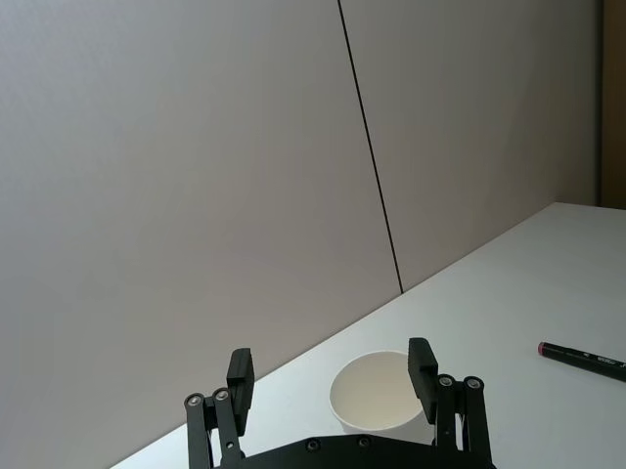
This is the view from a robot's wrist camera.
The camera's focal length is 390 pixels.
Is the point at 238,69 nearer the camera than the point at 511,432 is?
Nope

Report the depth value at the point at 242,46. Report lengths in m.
About 0.435 m

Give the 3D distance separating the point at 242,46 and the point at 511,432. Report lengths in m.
About 0.488 m

